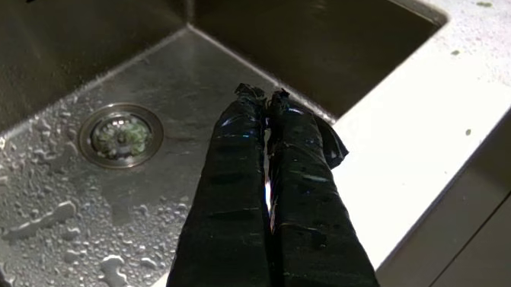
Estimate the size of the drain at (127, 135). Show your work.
Physical size ≈ 11.5 cm
Endpoints: (78, 135), (163, 135)
Apparent size = 163 - 78 = 85 px
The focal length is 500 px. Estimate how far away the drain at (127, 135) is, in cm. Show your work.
Depth = focal length × physical size / apparent size = 500 × 11.5 / 85 = 67.6 cm
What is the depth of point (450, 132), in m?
0.413
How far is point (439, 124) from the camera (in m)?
0.417
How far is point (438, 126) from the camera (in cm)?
41.6
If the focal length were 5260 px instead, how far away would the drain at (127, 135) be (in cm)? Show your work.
Depth = focal length × physical size / apparent size = 5260 × 11.5 / 85 = 711.6 cm
